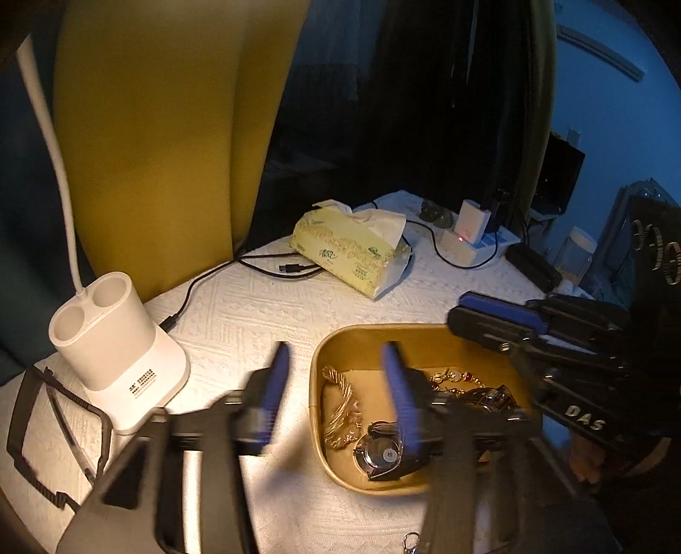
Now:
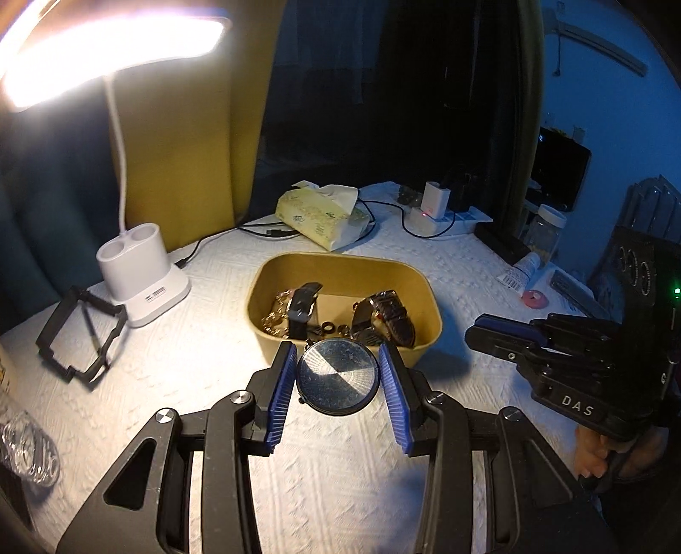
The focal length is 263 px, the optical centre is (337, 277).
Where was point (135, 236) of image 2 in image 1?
[98, 297]
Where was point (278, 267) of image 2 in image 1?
[333, 352]
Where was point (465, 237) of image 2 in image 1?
[499, 262]
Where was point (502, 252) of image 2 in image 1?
[538, 280]
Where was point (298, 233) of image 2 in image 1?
[321, 269]
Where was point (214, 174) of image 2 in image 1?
[207, 192]
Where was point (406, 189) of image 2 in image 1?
[430, 204]
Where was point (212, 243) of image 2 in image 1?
[206, 286]
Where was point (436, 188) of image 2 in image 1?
[476, 209]
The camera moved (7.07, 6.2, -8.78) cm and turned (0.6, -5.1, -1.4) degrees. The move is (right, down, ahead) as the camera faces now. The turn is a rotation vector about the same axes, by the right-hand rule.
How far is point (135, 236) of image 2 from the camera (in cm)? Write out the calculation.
In image 1: (98, 297)
Lens distortion: too large to triangulate
Depth by eye ≈ 24.7 cm
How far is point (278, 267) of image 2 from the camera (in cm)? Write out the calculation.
In image 1: (333, 352)
Lens distortion: small
Without the rotation = (333, 352) rotated by (-0.6, 5.1, 1.4) degrees = (355, 355)
Disparity in y = 355 - 267 = 88 px
Pixels from centre = 355 - 277 = 78 px
Depth = (focal length * move down - pixels from centre * move ahead) / disparity = (263 * 6.2 - 78 * (-8.78)) / 88 = (1630.6 - (-684.84)) / 88 = 2315.44 / 88 = 26.3 cm
